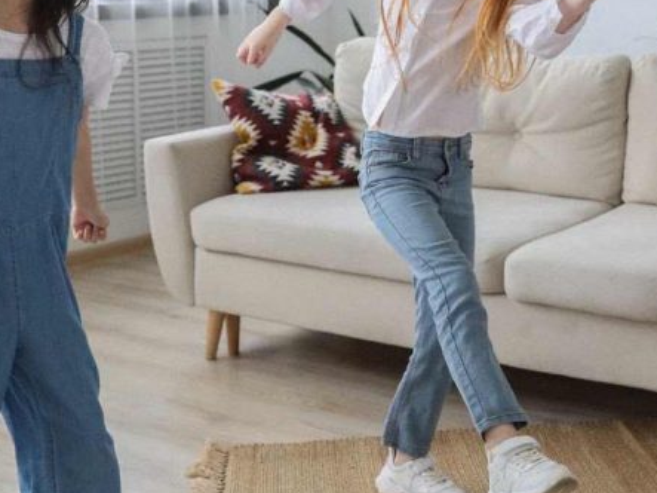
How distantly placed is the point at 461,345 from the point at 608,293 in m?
0.64

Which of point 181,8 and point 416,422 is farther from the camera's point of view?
point 181,8

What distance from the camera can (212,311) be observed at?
11.1 feet

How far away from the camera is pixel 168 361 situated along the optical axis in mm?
3400

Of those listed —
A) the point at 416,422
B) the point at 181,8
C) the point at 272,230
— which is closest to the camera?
the point at 416,422

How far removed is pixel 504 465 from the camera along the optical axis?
2031 mm

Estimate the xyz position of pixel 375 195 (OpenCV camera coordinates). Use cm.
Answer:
(8, -9, 226)

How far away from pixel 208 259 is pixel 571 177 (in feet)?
3.03

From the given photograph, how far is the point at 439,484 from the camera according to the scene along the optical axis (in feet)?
8.01

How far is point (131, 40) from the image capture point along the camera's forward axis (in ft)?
14.6

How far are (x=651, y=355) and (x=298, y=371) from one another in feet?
3.14

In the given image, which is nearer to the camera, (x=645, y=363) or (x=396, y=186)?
(x=396, y=186)

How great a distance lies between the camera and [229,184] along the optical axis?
343 cm

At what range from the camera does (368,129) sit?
2.29m

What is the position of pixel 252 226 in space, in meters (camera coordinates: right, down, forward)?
(-0.18, -0.05, 3.20)

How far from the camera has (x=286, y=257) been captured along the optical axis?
3162 millimetres

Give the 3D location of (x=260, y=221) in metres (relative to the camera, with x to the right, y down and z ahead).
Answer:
(-0.16, -0.06, 3.19)

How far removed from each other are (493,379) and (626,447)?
0.73m

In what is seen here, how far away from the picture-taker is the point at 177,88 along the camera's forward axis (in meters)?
4.71

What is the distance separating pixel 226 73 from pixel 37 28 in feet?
9.92

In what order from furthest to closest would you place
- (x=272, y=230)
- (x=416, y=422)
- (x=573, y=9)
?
(x=272, y=230) → (x=416, y=422) → (x=573, y=9)

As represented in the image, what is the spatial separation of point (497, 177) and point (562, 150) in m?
0.20

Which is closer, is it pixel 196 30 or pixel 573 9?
pixel 573 9
